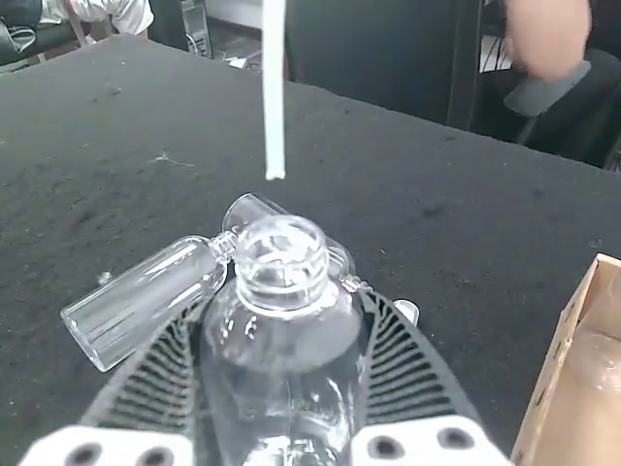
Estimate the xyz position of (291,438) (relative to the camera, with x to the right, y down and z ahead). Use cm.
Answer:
(-0.3, 5.4, 11.2)

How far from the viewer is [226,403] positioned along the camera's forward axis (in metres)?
0.11

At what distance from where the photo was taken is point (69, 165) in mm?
451

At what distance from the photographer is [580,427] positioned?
0.796 feet

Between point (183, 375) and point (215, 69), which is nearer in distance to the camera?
point (183, 375)

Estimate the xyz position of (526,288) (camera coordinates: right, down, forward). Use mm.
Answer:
(162, 45, 323)

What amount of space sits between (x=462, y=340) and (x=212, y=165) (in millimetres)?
288

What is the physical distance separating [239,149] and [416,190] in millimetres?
191

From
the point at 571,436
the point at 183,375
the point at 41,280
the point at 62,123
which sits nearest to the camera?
the point at 183,375

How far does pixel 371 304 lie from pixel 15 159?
0.47m

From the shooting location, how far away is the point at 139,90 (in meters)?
0.57

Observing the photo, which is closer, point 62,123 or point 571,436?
point 571,436

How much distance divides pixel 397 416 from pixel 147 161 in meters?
0.42

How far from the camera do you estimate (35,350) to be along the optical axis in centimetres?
29.1

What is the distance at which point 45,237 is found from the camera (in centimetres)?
37.3

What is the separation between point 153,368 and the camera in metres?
0.10

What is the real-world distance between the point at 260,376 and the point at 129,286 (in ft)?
0.66

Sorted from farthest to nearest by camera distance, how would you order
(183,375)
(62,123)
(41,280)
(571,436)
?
(62,123) > (41,280) > (571,436) > (183,375)

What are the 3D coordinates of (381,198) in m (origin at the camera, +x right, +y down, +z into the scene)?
(0.071, -0.026, 0.407)

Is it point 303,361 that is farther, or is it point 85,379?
point 85,379

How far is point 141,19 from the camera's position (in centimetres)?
156.8

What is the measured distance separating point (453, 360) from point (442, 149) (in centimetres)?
24.7

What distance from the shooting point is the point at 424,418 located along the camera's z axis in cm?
8.5
